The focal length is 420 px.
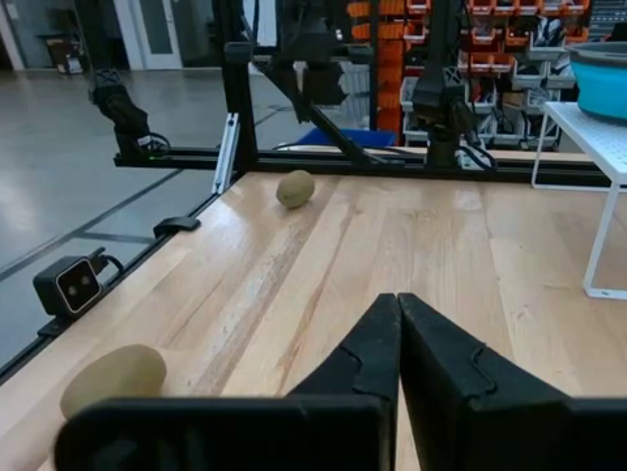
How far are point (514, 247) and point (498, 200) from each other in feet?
0.489

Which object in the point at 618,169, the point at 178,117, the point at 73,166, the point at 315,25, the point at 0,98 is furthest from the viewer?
the point at 0,98

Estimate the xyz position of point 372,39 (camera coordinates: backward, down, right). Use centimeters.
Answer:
(-256.1, -119.6, 36.7)

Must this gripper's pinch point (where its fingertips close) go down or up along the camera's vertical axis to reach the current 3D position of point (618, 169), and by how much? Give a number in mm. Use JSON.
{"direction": "up", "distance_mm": 79}

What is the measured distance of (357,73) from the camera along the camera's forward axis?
8.910 feet

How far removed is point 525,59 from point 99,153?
11.294ft

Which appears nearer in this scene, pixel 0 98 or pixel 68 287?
pixel 68 287

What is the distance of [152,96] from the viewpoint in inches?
201.68

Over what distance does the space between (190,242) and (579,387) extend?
468mm

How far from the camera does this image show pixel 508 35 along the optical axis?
202.9cm

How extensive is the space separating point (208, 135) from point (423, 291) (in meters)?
3.432

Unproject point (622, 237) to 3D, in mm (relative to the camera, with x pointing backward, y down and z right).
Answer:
(-506, 3, 399)

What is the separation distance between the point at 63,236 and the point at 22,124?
10.371 feet

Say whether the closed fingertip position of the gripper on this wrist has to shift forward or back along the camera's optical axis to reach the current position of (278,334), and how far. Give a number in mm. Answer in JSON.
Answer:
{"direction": "forward", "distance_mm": 293}

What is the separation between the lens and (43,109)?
213.86 inches

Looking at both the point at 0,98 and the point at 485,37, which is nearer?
the point at 485,37

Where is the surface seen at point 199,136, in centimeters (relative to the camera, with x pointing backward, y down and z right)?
(-358.0, -81.2, -93.3)

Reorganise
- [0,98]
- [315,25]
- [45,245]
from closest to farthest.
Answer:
[315,25]
[45,245]
[0,98]

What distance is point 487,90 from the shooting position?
85.57 inches

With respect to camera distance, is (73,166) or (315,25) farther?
(73,166)

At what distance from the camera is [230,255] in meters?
0.536

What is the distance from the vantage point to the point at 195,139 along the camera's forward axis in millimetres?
3551

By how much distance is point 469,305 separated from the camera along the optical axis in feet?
1.360

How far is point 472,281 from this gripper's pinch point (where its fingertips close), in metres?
0.377

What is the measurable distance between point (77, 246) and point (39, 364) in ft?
7.269

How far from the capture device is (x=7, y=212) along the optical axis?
2.829 m

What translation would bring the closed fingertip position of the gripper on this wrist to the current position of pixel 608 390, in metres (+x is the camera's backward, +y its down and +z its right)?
(-0.200, 0.103, 0.210)
